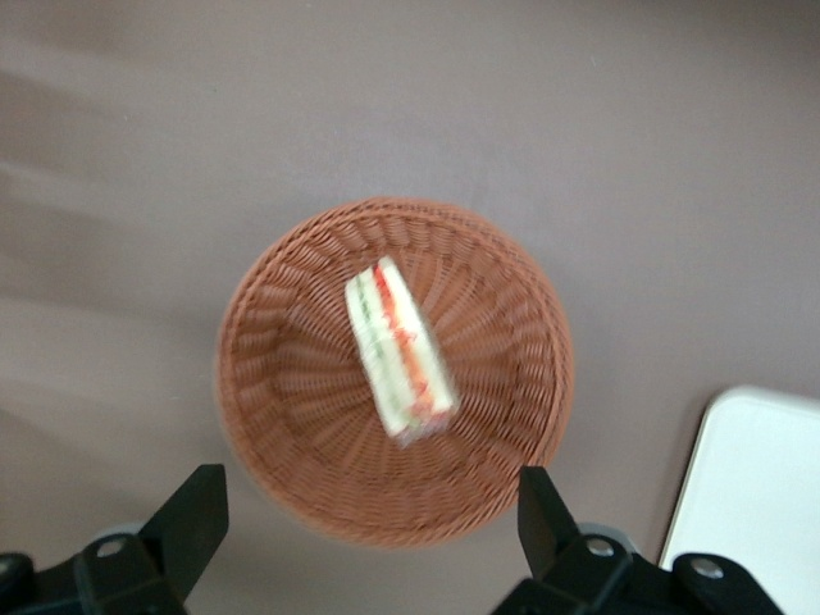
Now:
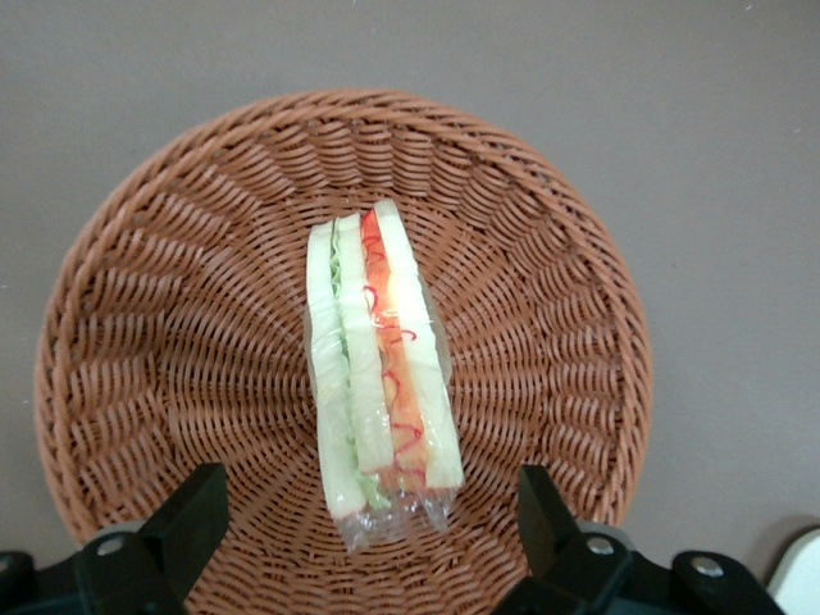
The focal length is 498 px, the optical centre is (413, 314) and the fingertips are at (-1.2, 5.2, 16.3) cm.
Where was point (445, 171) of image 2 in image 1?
[415, 232]
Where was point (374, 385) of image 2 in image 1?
[398, 368]
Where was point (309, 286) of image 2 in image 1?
[352, 320]
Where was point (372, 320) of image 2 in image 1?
[390, 334]
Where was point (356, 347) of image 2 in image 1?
[385, 350]
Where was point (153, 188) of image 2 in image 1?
[255, 286]
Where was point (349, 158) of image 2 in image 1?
[357, 237]
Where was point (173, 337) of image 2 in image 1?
[281, 364]
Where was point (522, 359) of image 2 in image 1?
[491, 331]
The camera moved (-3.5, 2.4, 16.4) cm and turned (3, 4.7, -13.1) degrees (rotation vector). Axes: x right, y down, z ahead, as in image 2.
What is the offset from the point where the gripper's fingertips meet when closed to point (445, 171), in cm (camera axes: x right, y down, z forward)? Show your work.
Match in image 1: (415, 232)
Lens distortion: small
With the camera's turn undone = (415, 232) rotated by (-3, -4.7, 13.1) degrees = (390, 256)
Disparity in y = 256 - 171 = 85 px
Pixels from centre = 256 - 314 = -58 px
Depth = (focal length × move down - pixels from centre × move ahead) / disparity = (498 × 2.4 - (-58) × 16.4) / 85 = (1195.2 - (-951.2)) / 85 = 2146.4 / 85 = 25.3 cm
Right of the camera = (x - centre x) × depth / focal length = (445 - 413) × 25.3 / 498 = 1.6 cm
Down from the camera = (y - centre y) × depth / focal length = (171 - 314) × 25.3 / 498 = -7.3 cm
From the fingertips = (right, down, depth) - fingertips = (1.6, -7.3, 25.3) - (-1.2, 5.2, 16.3) = (2.8, -12.5, 9.0) cm
Between the fingers? no
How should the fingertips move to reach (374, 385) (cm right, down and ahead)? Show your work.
Match in image 1: (398, 368)
Lens distortion: small
With the camera's turn undone = (398, 368) rotated by (-3, -4.7, 13.1) degrees = (342, 385)
Disparity in x = 342 - 374 = -32 px
Pixels from centre = 342 - 413 = -71 px
Depth = (focal length × move right - pixels from centre × move ahead) / disparity = (498 × (-3.5) - (-71) × 16.4) / (-32) = (-1743 - (-1164.4)) / (-32) = -578.6 / (-32) = 18.1 cm
Right of the camera = (x - centre x) × depth / focal length = (374 - 413) × 18.1 / 498 = -1.4 cm
Down from the camera = (y - centre y) × depth / focal length = (385 - 314) × 18.1 / 498 = 2.6 cm
From the fingertips = (right, down, depth) - fingertips = (-1.4, 2.6, 18.1) - (-1.2, 5.2, 16.3) = (-0.2, -2.6, 1.8) cm
Between the fingers? no
